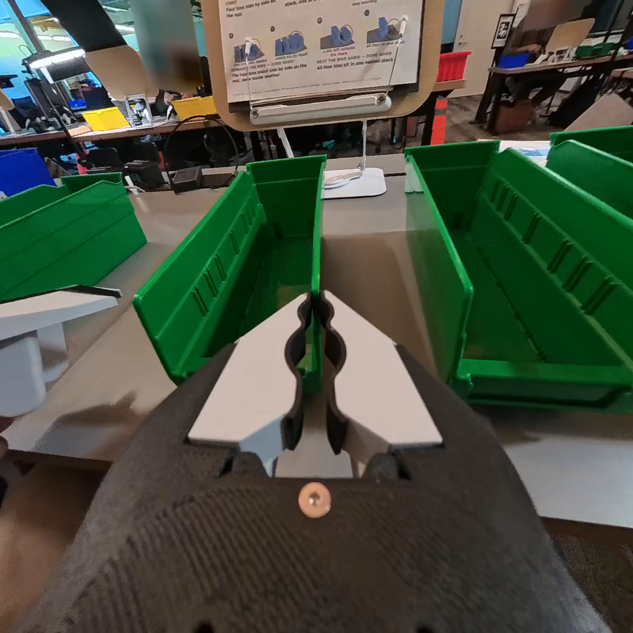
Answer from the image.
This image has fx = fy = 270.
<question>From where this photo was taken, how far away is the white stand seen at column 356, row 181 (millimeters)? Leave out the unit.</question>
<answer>544</answer>
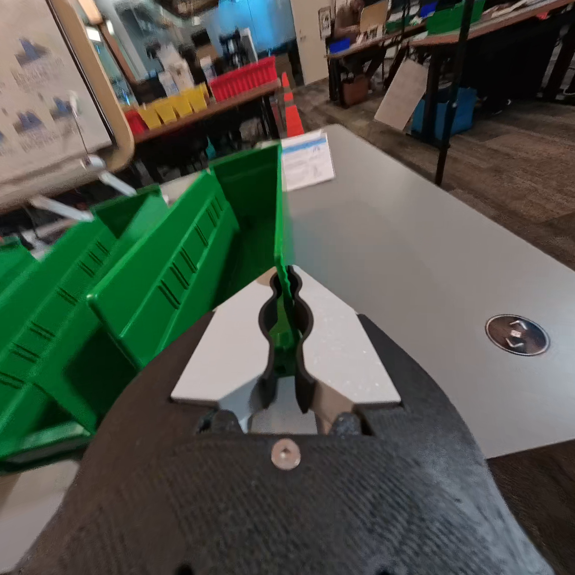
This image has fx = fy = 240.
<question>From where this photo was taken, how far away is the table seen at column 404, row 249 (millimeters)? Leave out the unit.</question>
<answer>265</answer>
